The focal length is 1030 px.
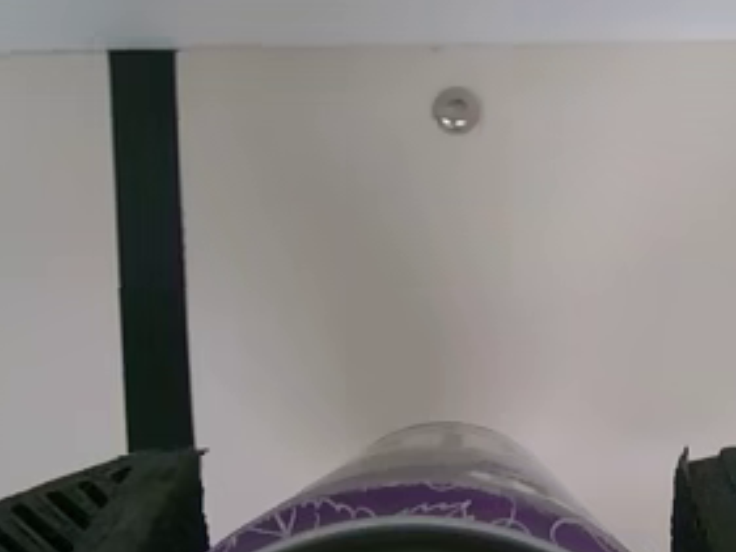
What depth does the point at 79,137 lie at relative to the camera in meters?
0.310

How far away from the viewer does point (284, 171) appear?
0.306 m

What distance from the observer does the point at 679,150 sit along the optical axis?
303 mm

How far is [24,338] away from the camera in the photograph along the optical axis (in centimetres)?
30.1

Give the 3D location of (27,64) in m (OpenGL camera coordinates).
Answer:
(-0.094, 0.058, -0.315)

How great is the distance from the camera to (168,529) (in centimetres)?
10.8

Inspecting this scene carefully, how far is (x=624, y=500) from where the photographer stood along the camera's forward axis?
28.5 centimetres

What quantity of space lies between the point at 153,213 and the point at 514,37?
0.377 ft

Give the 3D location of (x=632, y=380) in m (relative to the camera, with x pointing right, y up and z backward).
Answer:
(0.076, -0.030, -0.291)

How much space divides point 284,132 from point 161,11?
45 mm

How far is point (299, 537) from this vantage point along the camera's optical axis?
0.082m

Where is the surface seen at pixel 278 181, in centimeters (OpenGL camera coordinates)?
(-2.4, 2.6, -30.6)

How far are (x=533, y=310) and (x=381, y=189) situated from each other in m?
0.056

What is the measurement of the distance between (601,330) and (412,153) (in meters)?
0.075

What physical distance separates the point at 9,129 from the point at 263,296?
0.278ft

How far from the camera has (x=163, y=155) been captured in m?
0.309

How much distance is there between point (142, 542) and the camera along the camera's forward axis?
10.1 cm

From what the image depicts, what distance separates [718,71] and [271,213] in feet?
0.456
